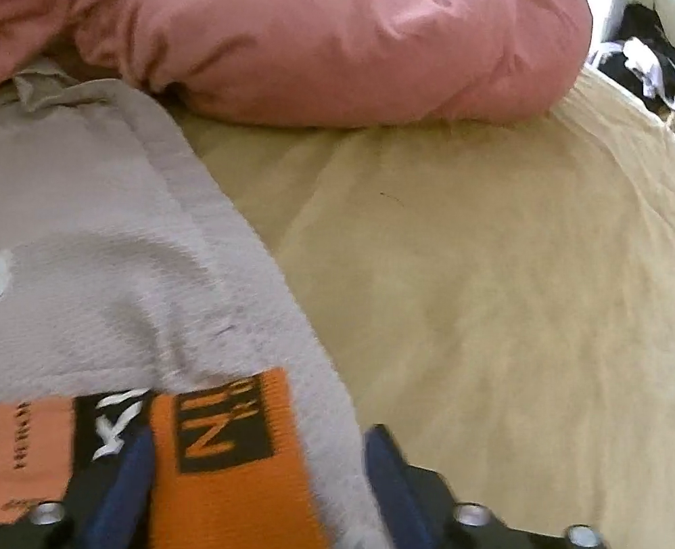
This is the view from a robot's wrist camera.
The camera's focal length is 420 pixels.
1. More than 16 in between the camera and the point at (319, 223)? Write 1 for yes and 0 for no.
0
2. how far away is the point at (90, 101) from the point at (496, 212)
Estimated: 12.2 in.
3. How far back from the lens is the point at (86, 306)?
It's about 6.0 in away.
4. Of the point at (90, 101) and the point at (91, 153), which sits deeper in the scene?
The point at (90, 101) is the farther one.
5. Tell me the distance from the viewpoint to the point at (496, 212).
9.7 in from the camera.
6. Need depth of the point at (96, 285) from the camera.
Roughly 6.2 in.
